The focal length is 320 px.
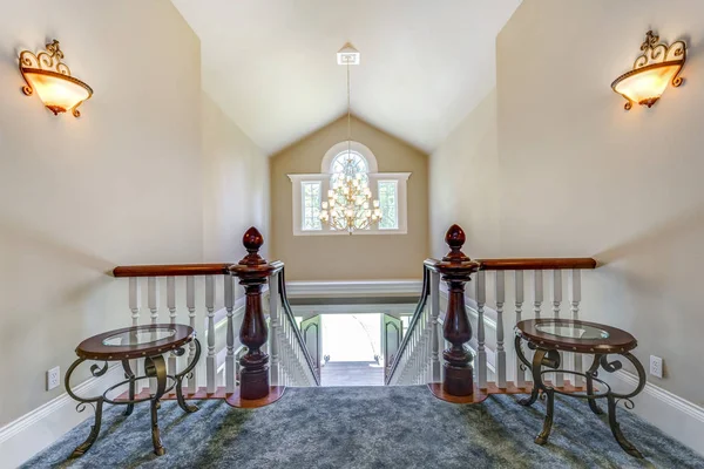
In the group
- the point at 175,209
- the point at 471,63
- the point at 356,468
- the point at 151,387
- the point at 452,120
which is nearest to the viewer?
the point at 356,468

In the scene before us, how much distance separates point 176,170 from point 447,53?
3.08 meters

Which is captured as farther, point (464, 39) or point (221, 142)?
point (221, 142)

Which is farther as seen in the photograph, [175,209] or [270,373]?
[175,209]

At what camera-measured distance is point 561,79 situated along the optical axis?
2.39m

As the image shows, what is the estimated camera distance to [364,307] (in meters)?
6.63

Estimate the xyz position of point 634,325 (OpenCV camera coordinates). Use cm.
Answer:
(167, 54, 188)

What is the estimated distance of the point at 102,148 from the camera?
2043mm

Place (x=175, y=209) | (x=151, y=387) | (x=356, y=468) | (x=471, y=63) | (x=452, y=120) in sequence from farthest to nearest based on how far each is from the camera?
(x=452, y=120) → (x=471, y=63) → (x=175, y=209) → (x=151, y=387) → (x=356, y=468)

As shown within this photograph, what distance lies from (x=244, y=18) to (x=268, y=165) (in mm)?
3783

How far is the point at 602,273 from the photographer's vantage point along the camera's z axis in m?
2.07

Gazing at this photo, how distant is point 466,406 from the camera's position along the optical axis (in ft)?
6.28

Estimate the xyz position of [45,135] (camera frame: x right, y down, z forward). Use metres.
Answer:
(-1.61, -0.52, 1.67)

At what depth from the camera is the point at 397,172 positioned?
271 inches

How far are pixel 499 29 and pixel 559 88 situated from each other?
1.16 meters

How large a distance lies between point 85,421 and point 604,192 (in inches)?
136

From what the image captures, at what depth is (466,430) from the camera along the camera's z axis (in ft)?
5.49

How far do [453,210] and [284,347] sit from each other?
11.8 feet

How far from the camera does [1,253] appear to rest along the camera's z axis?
4.88 ft

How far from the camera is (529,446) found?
1544mm

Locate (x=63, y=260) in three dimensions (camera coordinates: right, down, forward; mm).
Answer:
(-1624, 149, 1789)

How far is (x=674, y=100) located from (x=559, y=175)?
2.80 feet

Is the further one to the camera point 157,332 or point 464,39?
point 464,39
